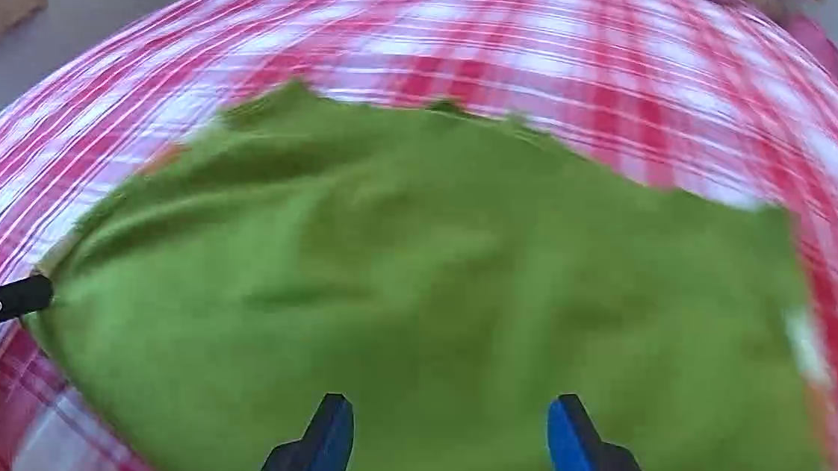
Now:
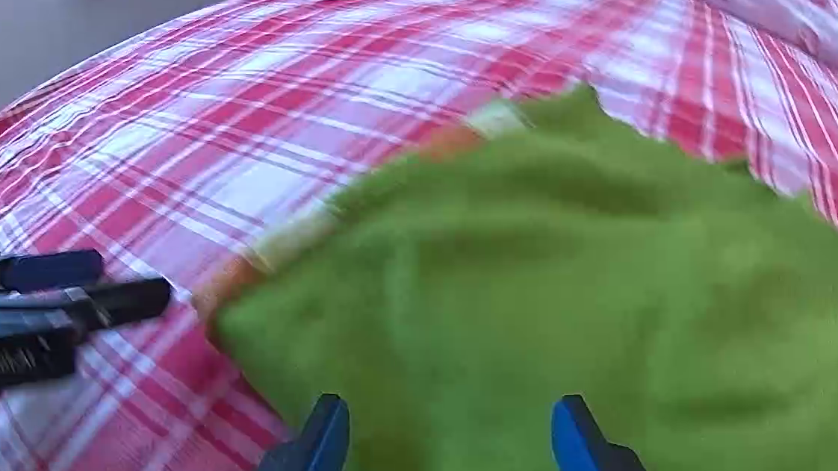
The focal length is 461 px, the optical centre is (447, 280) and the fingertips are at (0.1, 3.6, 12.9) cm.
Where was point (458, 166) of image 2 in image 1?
[159, 176]
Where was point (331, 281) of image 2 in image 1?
[77, 285]
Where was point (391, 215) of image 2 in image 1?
[110, 223]
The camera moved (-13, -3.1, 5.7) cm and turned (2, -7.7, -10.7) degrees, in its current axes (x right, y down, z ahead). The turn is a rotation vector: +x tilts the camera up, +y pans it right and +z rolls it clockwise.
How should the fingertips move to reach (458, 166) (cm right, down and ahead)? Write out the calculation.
In image 1: (159, 176)
Lens distortion: too large to triangulate
Depth ≈ 19.8 cm
Right of the camera = (x - centre x) × depth / focal length = (458 - 447) × 19.8 / 461 = 0.5 cm
Down from the camera = (y - centre y) × depth / focal length = (166 - 280) × 19.8 / 461 = -4.9 cm
From the fingertips = (right, down, depth) - fingertips = (0.5, -4.9, 19.8) - (0.1, 3.6, 12.9) = (0.4, -8.5, 6.9) cm
Between the fingers? no
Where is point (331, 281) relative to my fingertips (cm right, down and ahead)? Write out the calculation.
In image 1: (77, 285)
Lens distortion: too large to triangulate
Depth ≈ 15.7 cm
Right of the camera = (x - centre x) × depth / focal length = (331 - 447) × 15.7 / 461 = -4.0 cm
Down from the camera = (y - centre y) × depth / focal length = (281 - 280) × 15.7 / 461 = 0.0 cm
From the fingertips = (right, down, depth) - fingertips = (-4.0, 0.0, 15.7) - (0.1, 3.6, 12.9) = (-4.1, -3.6, 2.8) cm
Between the fingers? no
